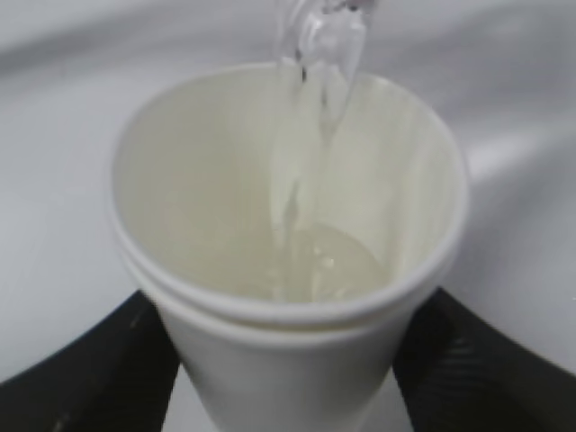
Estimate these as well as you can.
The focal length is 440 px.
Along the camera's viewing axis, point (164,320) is 10 centimeters out.
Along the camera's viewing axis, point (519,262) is 19 centimeters out.
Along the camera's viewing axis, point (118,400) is 7 centimeters out.
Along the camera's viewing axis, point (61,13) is 42 centimeters out.
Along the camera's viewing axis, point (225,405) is 10 centimeters out.
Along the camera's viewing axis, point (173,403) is 17 centimeters out.
